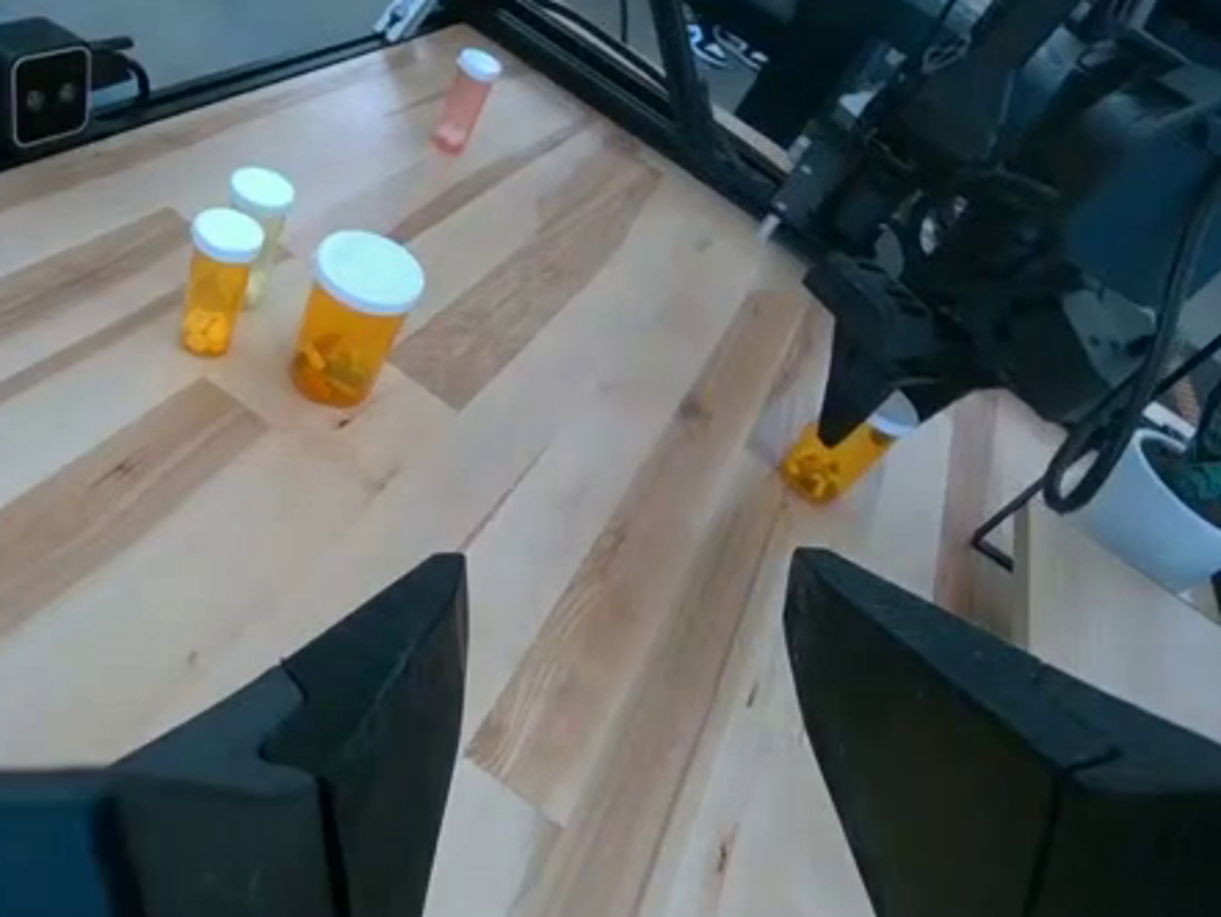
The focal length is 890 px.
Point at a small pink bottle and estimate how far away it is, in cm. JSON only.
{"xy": [476, 64], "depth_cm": 56.8}
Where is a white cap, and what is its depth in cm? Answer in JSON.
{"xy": [366, 269], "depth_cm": 36.3}
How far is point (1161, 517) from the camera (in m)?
0.55
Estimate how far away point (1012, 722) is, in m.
0.06
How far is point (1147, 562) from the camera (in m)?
0.56
